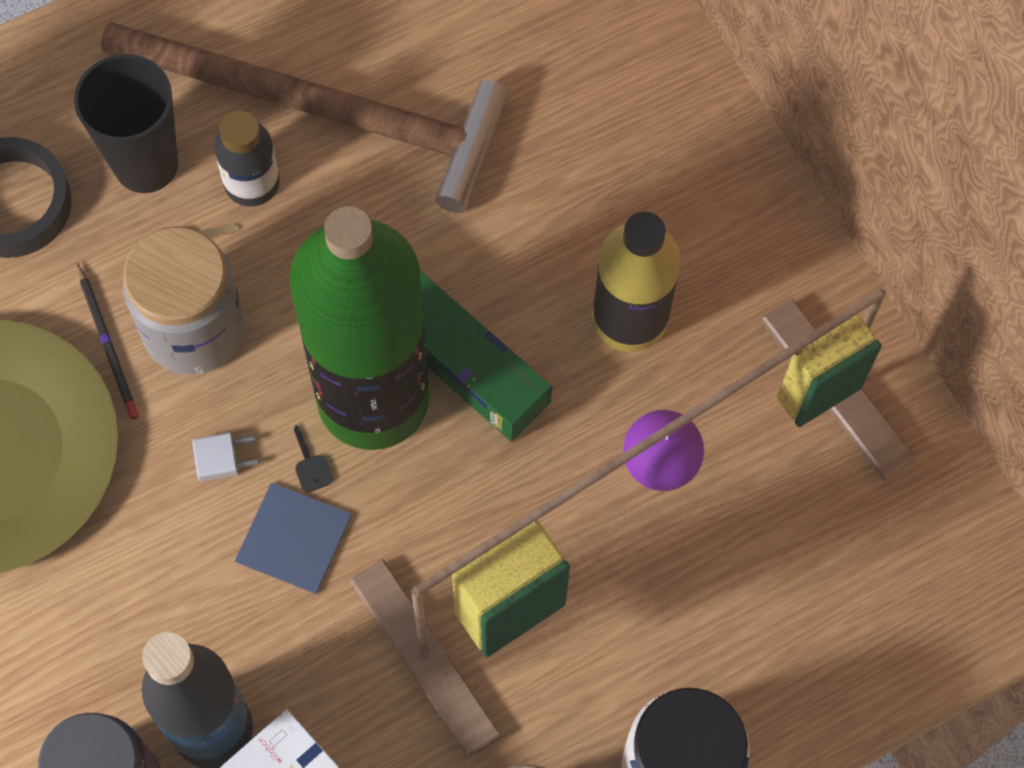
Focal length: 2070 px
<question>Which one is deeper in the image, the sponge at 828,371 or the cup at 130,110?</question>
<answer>That's the cup.</answer>
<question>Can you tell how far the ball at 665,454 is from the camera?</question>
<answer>About 1.41 m from the camera.</answer>
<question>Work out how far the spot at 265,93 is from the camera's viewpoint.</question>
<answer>Its depth is about 1.68 m.</answer>
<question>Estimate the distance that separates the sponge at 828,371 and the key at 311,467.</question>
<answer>It comes to 0.41 m.</answer>
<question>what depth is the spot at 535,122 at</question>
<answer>The camera is 1.69 m from the spot at 535,122.</answer>
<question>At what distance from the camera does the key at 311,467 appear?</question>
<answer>It's roughly 1.58 m from the lens.</answer>
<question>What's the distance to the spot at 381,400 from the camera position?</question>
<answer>It's about 1.49 m away.</answer>
